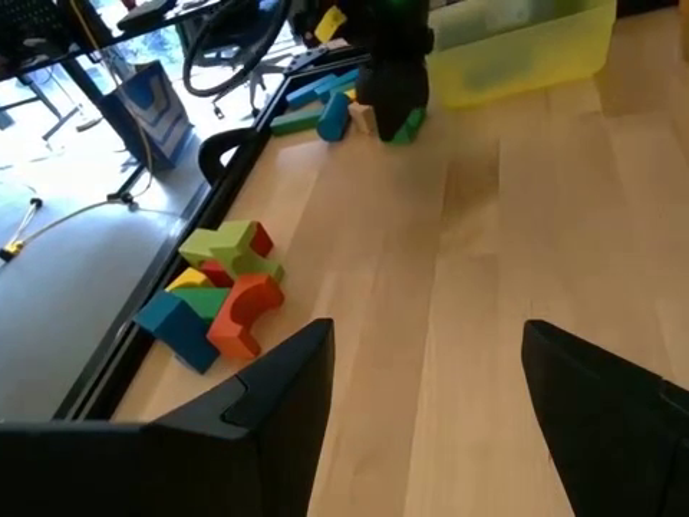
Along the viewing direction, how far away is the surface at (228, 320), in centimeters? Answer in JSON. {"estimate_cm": 34.9}
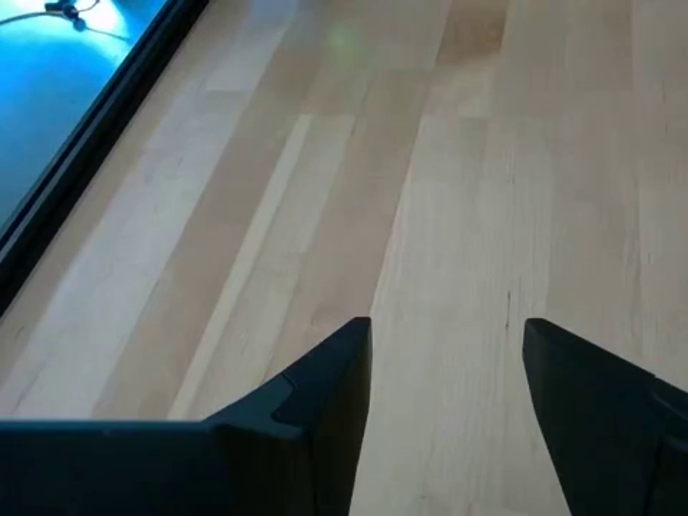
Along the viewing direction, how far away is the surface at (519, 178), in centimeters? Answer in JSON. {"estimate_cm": 27.7}
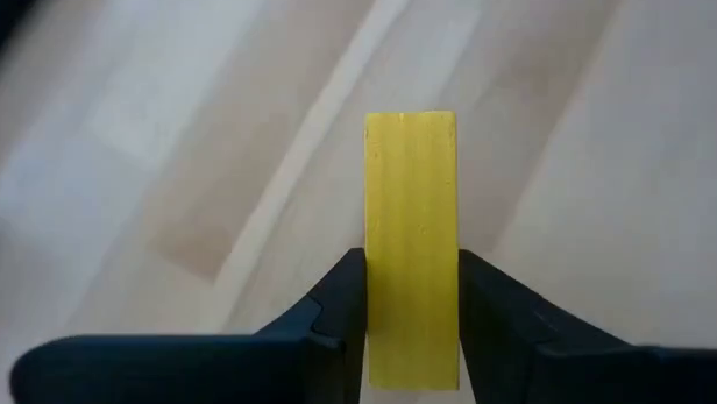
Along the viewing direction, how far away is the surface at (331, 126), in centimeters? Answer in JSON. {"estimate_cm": 15.5}
